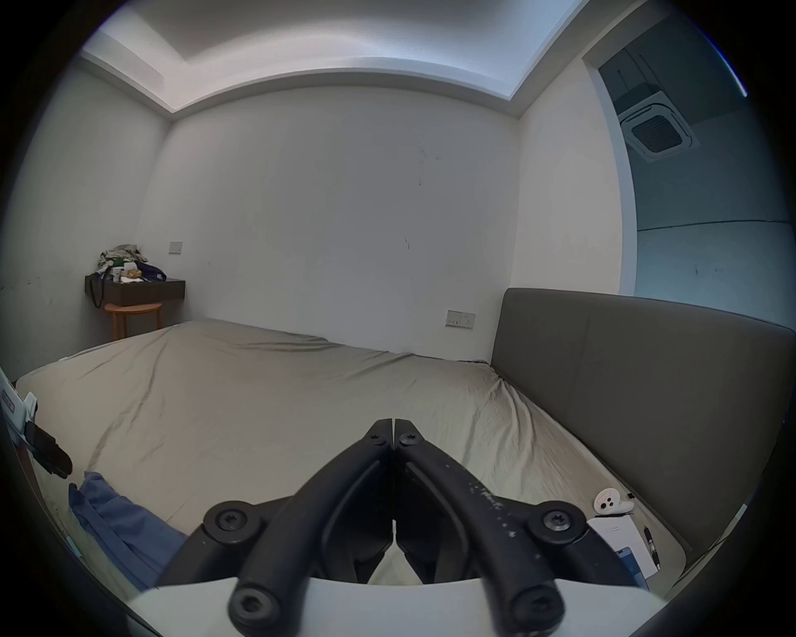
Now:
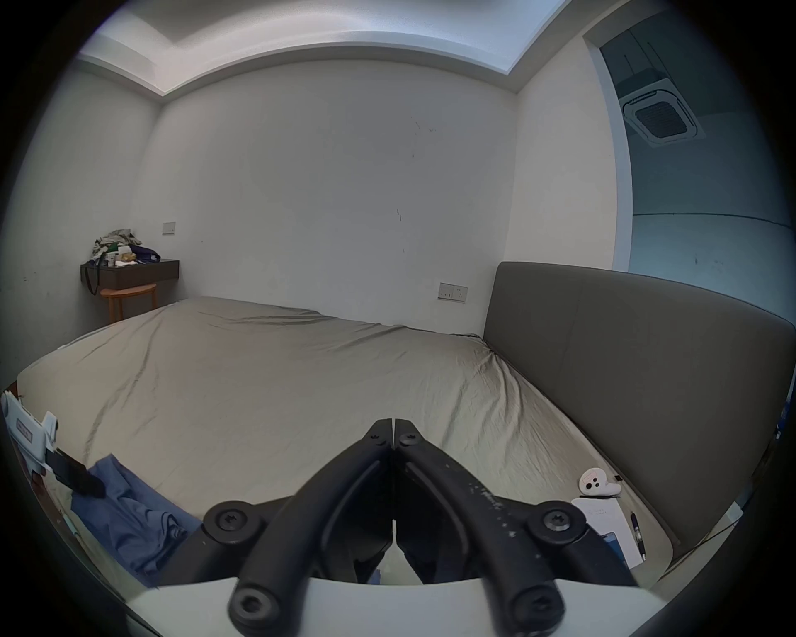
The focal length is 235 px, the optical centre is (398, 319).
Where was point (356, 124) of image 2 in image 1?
[364, 151]
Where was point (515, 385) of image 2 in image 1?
[526, 411]
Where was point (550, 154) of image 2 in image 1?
[554, 180]
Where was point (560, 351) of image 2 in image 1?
[570, 376]
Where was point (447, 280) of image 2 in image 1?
[455, 308]
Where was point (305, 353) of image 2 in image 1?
[315, 382]
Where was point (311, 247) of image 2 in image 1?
[319, 274]
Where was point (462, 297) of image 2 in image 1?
[470, 323]
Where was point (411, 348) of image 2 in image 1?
[421, 377]
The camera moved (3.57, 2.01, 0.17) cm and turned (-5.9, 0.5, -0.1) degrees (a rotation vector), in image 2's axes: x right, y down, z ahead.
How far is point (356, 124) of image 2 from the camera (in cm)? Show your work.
In image 1: (364, 151)
Lens distortion: too large to triangulate
Depth by eye ≈ 111.8 cm
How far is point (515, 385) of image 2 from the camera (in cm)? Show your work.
In image 1: (526, 411)
Lens distortion: too large to triangulate
Depth by eye ≈ 83.5 cm
